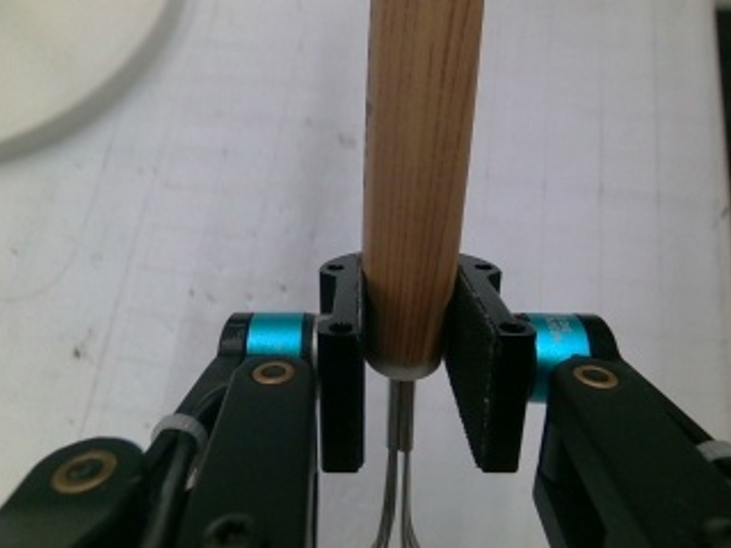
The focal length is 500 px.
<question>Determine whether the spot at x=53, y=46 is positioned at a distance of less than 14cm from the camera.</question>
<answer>No.</answer>
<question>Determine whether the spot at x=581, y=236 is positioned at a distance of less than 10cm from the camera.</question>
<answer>No.</answer>
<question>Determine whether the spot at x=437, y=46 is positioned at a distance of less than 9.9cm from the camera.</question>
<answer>Yes.</answer>
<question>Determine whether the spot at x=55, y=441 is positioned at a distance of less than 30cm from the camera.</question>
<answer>Yes.</answer>
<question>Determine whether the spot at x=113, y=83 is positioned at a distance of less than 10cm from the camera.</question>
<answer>No.</answer>
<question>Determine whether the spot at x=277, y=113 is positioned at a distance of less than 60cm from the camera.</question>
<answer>Yes.</answer>
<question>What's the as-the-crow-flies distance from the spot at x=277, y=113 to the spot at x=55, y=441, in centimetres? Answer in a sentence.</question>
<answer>I'd say 16.5cm.</answer>
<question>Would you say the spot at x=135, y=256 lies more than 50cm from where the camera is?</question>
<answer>No.</answer>
